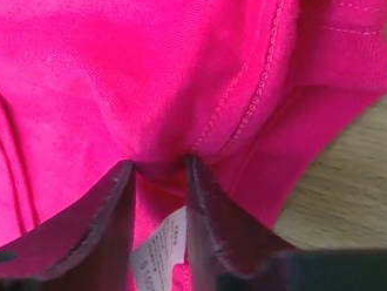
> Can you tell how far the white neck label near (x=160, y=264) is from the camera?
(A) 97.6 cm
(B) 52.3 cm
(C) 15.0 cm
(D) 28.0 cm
C
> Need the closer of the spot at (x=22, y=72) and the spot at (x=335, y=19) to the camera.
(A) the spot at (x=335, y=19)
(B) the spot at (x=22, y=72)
A
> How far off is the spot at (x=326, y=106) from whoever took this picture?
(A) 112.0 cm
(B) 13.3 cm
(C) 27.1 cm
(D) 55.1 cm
B
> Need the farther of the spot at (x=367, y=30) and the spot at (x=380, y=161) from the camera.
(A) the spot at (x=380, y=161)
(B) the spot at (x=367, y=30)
A
